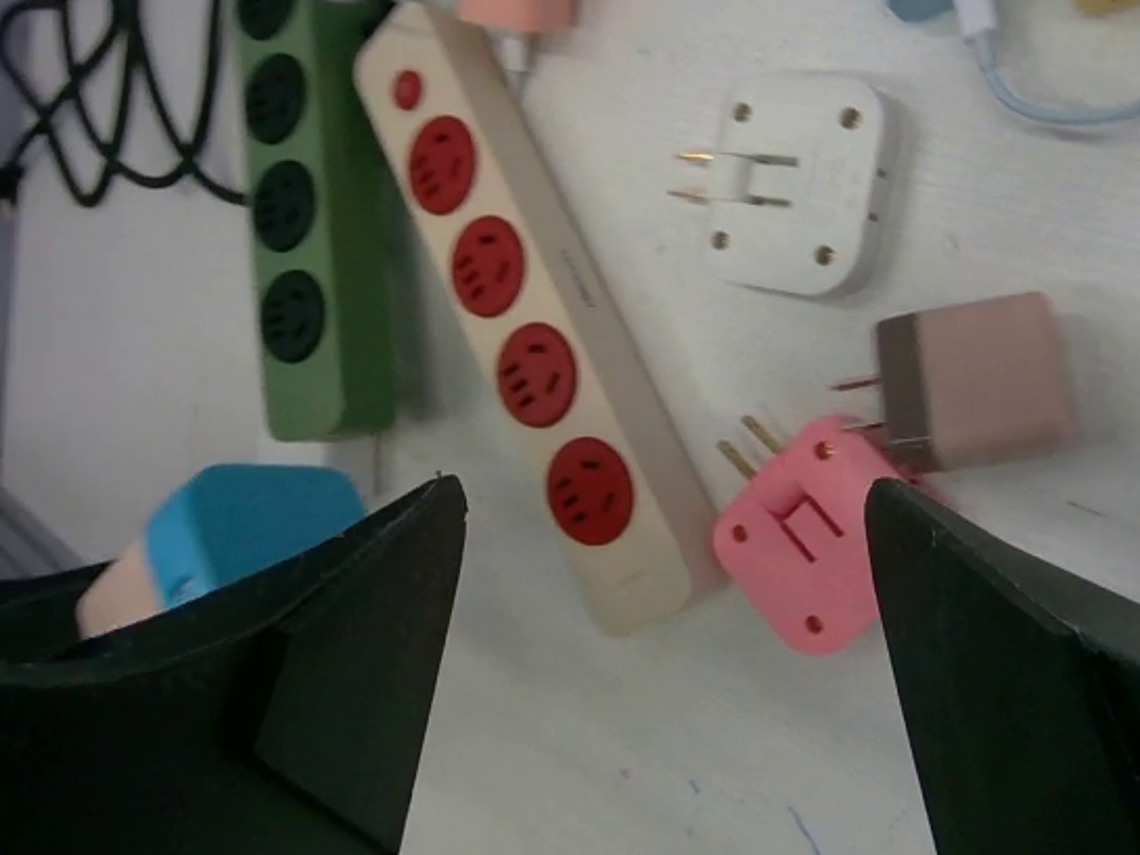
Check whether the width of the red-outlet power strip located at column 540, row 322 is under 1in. No.
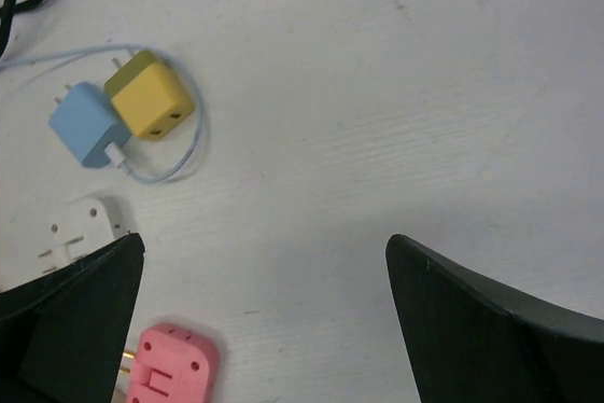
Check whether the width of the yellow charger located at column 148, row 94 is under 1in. No.
